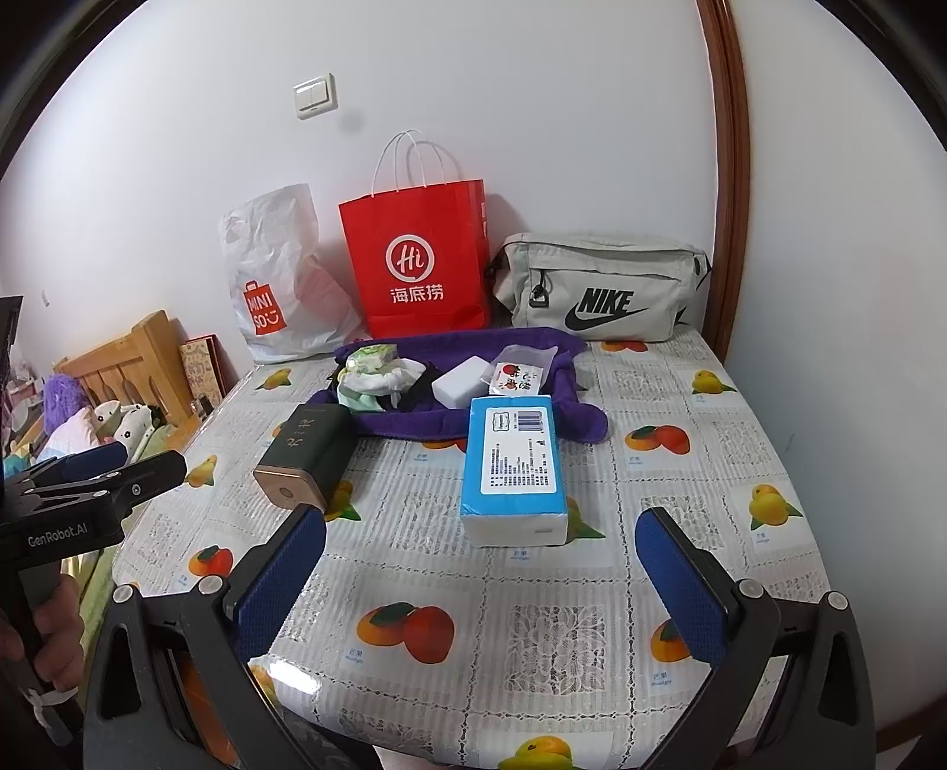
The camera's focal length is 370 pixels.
- width check, the blue tissue pack vs 50 mm: is it wider
Return a boolean.
- true
- Estimate the camera's range to the white Nike bag at (596,287). Report lengths in mm.
- 550 mm
- Quick one: depth of the white sponge block? Report lengths in mm.
- 467 mm
